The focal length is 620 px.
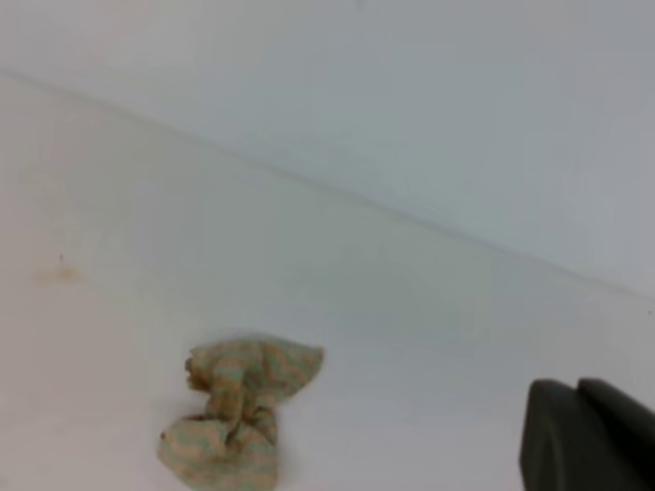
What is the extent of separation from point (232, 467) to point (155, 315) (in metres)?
0.145

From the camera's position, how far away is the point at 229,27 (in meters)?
0.559

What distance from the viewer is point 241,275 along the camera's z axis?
0.559 m

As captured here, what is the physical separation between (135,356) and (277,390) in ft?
0.364

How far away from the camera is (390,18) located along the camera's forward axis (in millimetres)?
517

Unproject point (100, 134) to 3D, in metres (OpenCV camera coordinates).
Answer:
(-0.214, -0.128, 0.622)

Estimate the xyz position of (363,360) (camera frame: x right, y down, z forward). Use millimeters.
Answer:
(41, 83, 531)

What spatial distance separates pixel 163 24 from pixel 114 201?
0.552ft

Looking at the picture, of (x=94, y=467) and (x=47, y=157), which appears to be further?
(x=47, y=157)

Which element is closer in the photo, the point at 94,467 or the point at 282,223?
the point at 94,467

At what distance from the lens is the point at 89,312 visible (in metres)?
0.489

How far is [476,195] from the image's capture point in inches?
23.85

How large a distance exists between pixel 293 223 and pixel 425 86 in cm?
17.9

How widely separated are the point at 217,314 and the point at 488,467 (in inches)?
9.76

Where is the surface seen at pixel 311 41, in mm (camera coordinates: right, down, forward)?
(-4, -195, 548)

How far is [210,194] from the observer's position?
2.000 ft

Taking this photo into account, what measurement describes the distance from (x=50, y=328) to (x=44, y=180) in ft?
0.514

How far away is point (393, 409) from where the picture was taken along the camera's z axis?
504mm

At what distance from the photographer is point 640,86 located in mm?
501

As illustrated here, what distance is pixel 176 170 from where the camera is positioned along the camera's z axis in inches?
24.34
